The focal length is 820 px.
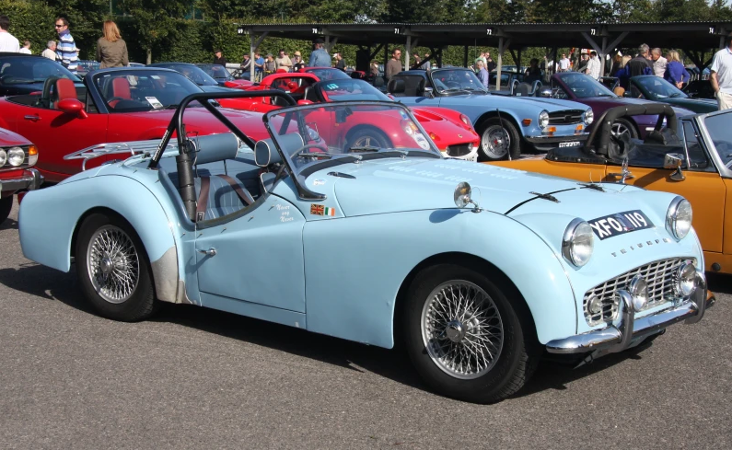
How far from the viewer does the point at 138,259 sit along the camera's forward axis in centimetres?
519

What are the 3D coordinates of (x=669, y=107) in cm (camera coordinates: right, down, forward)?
(259, -100, 700)

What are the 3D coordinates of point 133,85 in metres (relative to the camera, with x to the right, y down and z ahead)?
(-2.68, -1.61, 9.44)

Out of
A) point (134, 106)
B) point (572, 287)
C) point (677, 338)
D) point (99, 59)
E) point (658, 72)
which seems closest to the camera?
point (572, 287)

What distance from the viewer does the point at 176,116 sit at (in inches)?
203

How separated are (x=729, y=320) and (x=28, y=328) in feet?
15.1

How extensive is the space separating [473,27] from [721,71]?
46.2 ft

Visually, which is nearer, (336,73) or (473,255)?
(473,255)

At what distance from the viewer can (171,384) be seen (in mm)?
4278

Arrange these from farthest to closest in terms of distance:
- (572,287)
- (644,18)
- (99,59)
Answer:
(644,18) > (99,59) > (572,287)

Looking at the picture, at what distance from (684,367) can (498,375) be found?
1324 mm

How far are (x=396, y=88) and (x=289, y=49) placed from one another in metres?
31.0

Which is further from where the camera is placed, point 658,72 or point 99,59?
point 658,72

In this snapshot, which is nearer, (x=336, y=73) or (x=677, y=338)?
(x=677, y=338)

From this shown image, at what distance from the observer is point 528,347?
3.79 meters

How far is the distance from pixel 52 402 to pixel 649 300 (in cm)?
301

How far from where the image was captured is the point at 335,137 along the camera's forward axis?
5.05 m

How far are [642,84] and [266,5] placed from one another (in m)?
41.9

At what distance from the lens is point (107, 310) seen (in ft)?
17.7

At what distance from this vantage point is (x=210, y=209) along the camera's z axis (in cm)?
513

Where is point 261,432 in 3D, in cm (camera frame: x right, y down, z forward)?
(-47, 93, 369)

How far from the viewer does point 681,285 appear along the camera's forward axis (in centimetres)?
429

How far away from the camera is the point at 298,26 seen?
2757 cm
